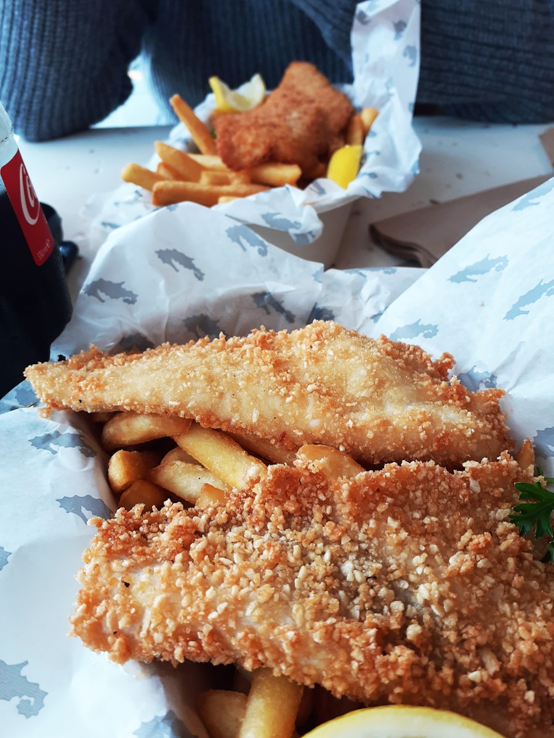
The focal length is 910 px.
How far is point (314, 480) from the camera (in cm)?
38.1
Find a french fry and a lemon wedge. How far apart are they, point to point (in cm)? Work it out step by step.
French fry: at (199, 192), depth ≈ 56.4 cm
Lemon wedge: at (237, 95), depth ≈ 68.4 cm
Gap across the image ≈ 9.8 cm
Depth gap = 68.4 - 56.4 = 12.0 cm
Distance = √(gap across the image² + depth gap²) = √(9.8² + 12.0²) = 15.5 cm
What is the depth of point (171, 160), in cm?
59.2
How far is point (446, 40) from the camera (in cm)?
66.3
